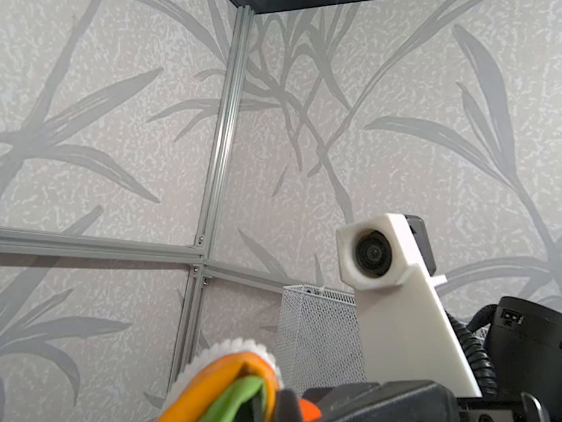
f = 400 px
Question: What's the length of the vector from the spot at pixel (x=23, y=345) to the spot at pixel (x=435, y=156)?
1) 146.0 cm
2) 103.3 cm
3) 73.1 cm
Answer: 3

Question: Measure how far the spot at pixel (x=279, y=90) and the spot at pixel (x=521, y=133) are from each other.
1) 73.3 cm
2) 20.7 cm
3) 48.1 cm
4) 31.5 cm
Answer: 3

Question: depth from camera for the spot at pixel (x=435, y=156)
1) 73.9 cm
2) 34.7 cm
Answer: 1

Question: How far is the spot at pixel (x=365, y=248) away from the spot at pixel (x=485, y=268)?
1) 267.8 cm
2) 56.7 cm
3) 123.2 cm
4) 26.1 cm
Answer: 2

